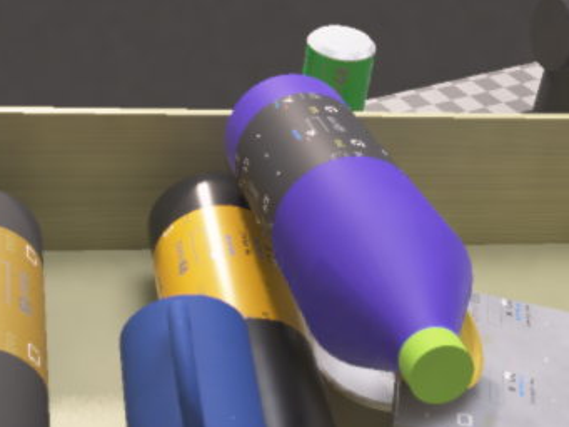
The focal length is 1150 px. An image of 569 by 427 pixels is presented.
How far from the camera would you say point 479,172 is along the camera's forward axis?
0.874m

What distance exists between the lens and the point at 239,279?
2.287 feet

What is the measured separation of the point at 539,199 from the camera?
901 millimetres

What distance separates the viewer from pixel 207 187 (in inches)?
30.59

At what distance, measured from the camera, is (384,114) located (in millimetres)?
830

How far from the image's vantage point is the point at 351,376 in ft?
2.503

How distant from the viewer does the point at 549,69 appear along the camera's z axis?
962 mm

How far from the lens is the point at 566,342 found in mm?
757

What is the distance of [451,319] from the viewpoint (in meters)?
0.526
